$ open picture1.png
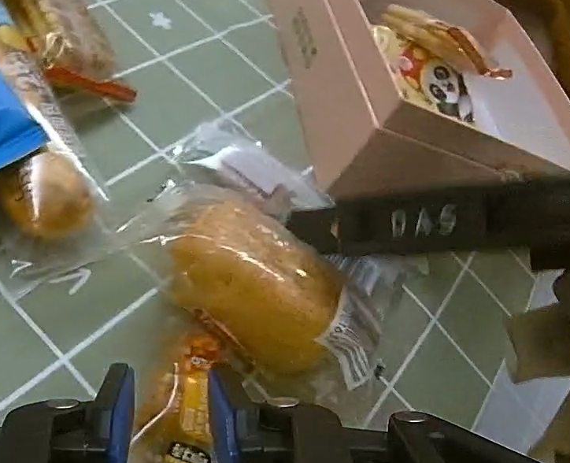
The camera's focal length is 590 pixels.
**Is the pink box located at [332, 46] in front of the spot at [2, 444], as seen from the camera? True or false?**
false

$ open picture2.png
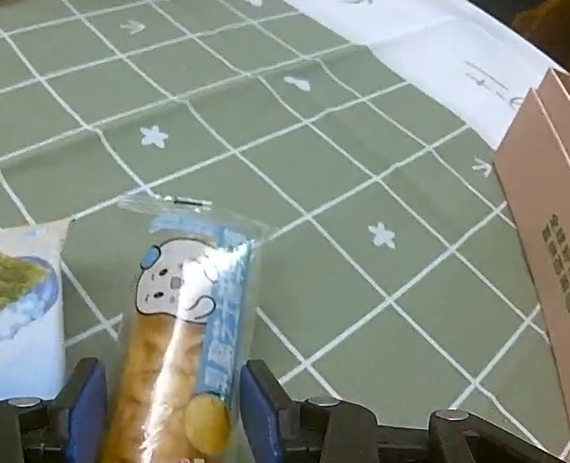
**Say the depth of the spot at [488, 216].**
Its depth is about 29.4 centimetres.

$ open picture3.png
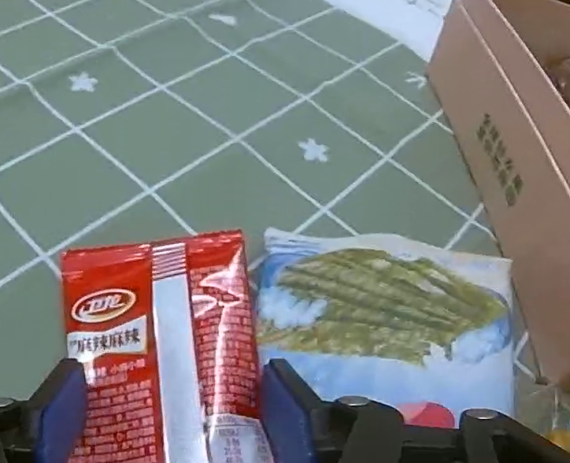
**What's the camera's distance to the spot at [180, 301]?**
Its depth is about 15.7 centimetres.

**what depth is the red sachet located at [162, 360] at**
14.6 centimetres, roughly.

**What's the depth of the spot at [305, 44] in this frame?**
32.6 centimetres.

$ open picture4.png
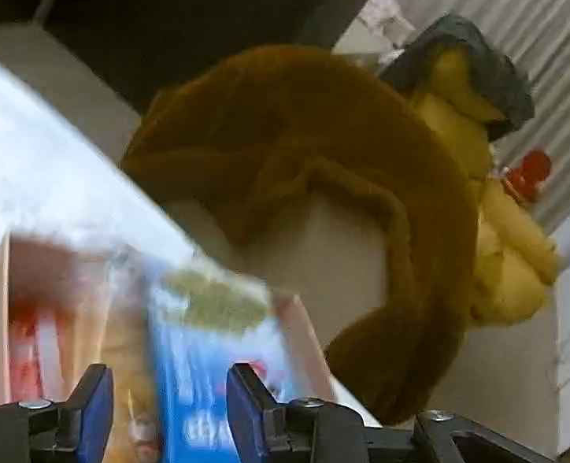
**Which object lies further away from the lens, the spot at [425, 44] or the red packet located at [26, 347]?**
The spot at [425, 44] is more distant.

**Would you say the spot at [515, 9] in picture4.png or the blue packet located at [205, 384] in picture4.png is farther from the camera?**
I'd go with the spot at [515, 9] in picture4.png.

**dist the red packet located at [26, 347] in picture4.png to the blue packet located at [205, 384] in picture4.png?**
My estimate is 9.5 centimetres.

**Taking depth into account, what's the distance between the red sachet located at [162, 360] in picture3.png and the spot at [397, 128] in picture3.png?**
I'd say 19.0 centimetres.

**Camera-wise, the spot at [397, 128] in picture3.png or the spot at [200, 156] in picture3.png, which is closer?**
the spot at [200, 156] in picture3.png

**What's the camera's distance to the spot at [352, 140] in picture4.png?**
Maybe 74.7 centimetres.

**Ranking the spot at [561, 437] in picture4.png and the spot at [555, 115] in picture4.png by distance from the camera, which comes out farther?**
It would be the spot at [555, 115] in picture4.png.

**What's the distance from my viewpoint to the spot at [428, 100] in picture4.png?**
204.6 centimetres from the camera.

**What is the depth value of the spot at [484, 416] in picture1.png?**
It's about 27.2 centimetres away.

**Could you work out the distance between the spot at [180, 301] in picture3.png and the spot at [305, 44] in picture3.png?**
Around 21.4 centimetres, point to point.

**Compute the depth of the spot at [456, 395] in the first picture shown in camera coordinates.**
Approximately 27.0 centimetres.

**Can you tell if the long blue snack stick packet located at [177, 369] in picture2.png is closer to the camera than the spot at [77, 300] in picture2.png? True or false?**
true

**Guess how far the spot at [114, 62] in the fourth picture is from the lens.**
222.3 centimetres.

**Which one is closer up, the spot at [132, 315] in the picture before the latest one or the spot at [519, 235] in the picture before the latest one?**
The spot at [132, 315] in the picture before the latest one is closest.

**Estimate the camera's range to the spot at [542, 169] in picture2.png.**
Roughly 27.6 centimetres from the viewpoint.

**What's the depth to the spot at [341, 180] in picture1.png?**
The spot at [341, 180] in picture1.png sits about 28.5 centimetres away.

